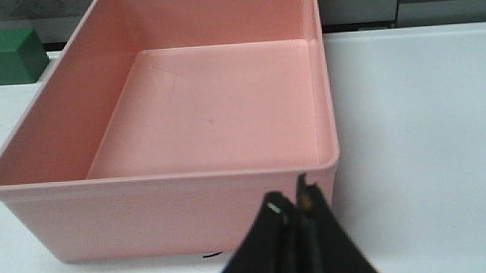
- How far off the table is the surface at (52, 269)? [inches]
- 0.0 inches
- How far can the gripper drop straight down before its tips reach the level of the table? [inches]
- 9.1 inches
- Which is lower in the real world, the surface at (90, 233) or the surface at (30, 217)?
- the surface at (90, 233)
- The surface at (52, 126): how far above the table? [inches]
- 2.9 inches
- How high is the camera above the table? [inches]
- 13.0 inches
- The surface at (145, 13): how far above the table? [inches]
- 2.2 inches
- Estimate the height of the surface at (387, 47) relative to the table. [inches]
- 0.0 inches
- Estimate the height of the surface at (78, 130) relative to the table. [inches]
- 1.6 inches
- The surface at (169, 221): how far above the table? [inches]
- 2.0 inches
